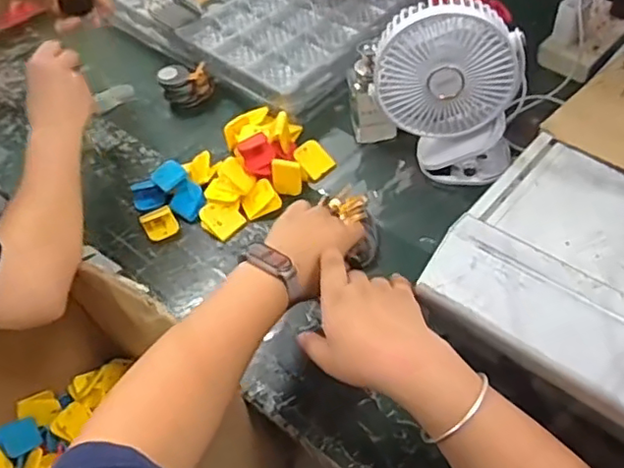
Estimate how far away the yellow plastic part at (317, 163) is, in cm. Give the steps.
Endpoints: (302, 144), (325, 175)
Actual size: about 4.7 cm
Size in pixels = sqrt((325 - 302)^2 + (175 - 144)^2) = 39 px
Focal length: about 600 px
Depth = focal length * actual size / size in pixels = 600 * 4.7 / 39 = 72.3 cm
